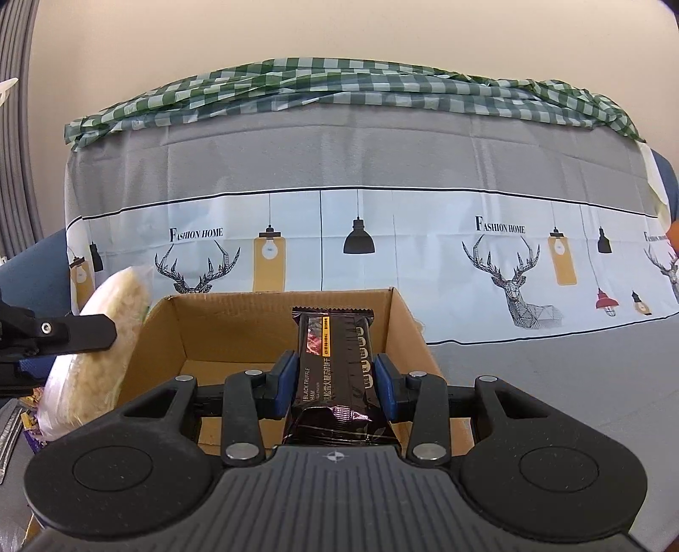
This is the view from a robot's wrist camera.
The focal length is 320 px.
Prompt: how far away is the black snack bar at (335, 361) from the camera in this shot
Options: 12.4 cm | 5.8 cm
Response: 12.4 cm

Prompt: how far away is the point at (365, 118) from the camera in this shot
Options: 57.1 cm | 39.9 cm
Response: 57.1 cm

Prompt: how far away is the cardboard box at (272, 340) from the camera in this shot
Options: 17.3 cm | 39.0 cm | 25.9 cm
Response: 39.0 cm

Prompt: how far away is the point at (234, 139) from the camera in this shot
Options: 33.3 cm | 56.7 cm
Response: 56.7 cm

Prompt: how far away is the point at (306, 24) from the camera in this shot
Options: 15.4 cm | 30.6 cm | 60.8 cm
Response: 60.8 cm

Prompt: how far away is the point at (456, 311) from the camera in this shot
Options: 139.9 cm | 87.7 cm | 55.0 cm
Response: 55.0 cm

